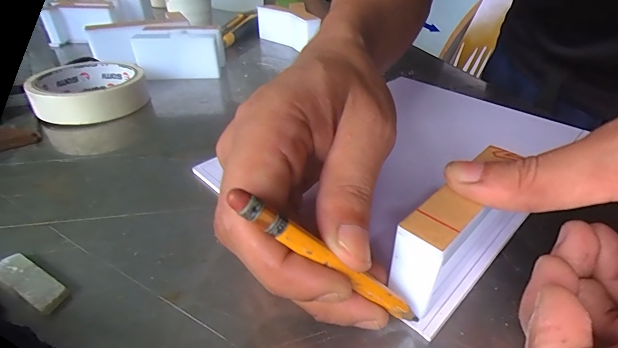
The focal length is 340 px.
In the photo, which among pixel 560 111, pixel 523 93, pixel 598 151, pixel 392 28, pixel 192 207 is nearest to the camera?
pixel 598 151

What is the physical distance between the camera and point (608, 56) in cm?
31.3

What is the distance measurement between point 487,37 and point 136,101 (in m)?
1.139

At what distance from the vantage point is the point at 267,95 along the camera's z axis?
0.410 ft

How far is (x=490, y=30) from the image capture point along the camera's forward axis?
1093mm

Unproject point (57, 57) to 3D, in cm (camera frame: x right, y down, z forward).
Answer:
(-34.4, -16.0, 47.1)

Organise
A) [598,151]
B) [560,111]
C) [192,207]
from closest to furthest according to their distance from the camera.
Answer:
1. [598,151]
2. [192,207]
3. [560,111]

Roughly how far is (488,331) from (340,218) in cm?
8.1

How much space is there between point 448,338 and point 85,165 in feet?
0.775

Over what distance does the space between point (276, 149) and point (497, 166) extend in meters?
0.085

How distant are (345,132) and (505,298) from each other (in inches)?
4.01

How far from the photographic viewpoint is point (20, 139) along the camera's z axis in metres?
0.252

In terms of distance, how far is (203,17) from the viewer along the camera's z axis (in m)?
0.509

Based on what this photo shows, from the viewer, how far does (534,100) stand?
41.4cm

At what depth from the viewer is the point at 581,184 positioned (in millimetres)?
113

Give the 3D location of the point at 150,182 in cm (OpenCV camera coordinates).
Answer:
(-10.1, 0.5, 21.9)

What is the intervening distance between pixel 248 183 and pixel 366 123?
0.054m

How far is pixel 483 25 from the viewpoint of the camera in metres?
1.086

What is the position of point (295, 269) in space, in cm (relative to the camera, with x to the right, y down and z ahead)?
(-0.4, 2.9, 10.4)

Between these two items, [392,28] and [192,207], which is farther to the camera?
[392,28]

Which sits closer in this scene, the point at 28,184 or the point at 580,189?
the point at 580,189

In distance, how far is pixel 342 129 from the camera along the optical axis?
0.134 meters

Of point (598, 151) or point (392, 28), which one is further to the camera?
point (392, 28)
